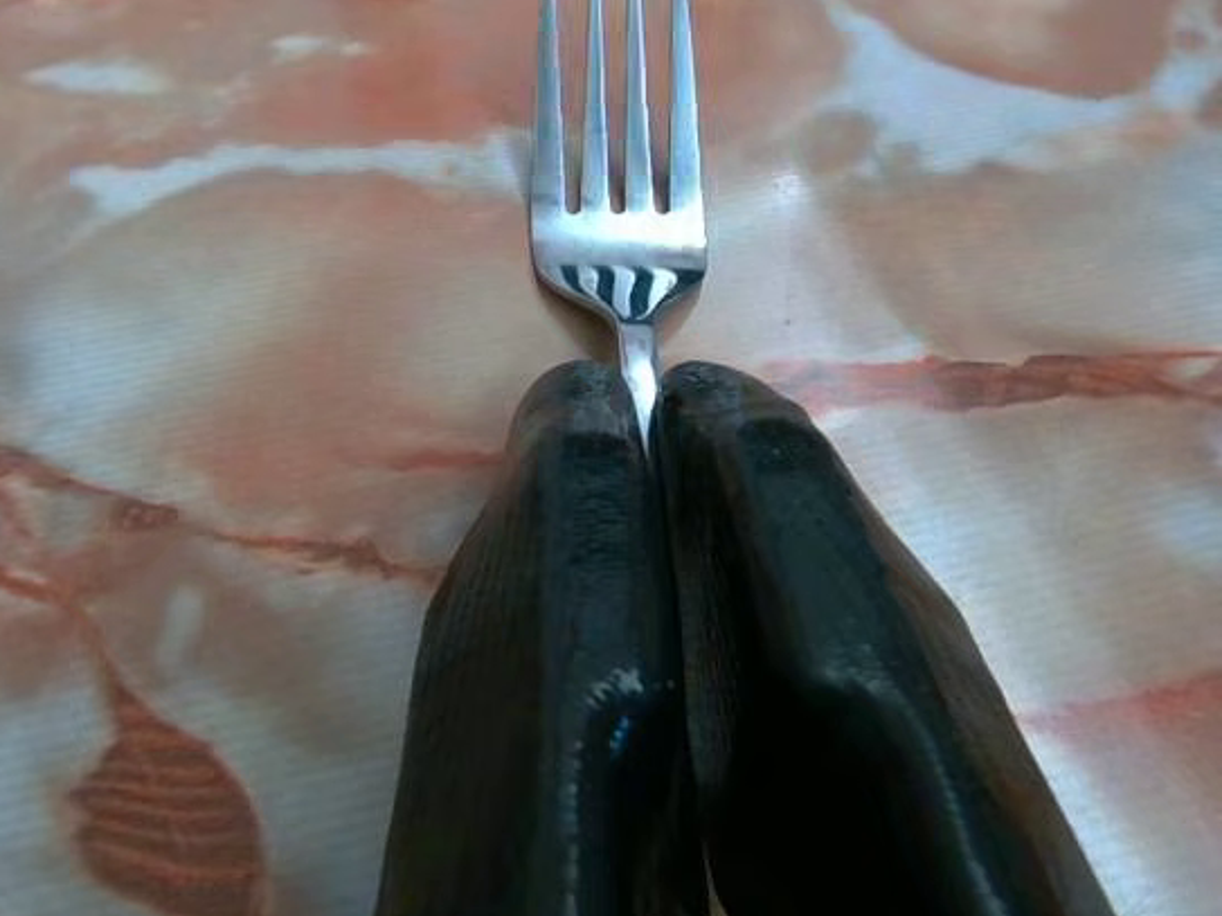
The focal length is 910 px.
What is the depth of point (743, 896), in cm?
7.5
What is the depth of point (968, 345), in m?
0.12
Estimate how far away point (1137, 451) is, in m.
0.11
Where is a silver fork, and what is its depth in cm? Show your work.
Location: (624, 259)
Endpoints: (532, 214), (701, 206)
Size in the image = √((701 - 532)² + (214 - 206)²) = 169 px
Physical size ≈ 2.4 cm
Depth = focal length · physical size / size in the image = 910 · 2.4 / 169 = 12.9 cm
